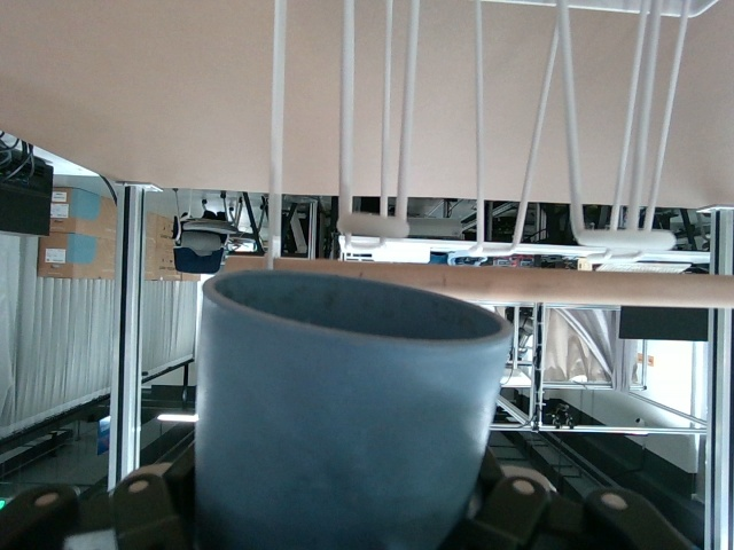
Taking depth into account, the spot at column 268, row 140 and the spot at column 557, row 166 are 39 centimeters apart.
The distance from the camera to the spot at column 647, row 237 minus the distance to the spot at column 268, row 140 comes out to -42 centimeters.
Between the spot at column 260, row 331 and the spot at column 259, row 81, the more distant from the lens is the spot at column 259, row 81.
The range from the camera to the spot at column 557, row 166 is 61 centimeters.
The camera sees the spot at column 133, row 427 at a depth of 83 centimeters.
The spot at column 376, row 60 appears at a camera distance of 34 centimeters.
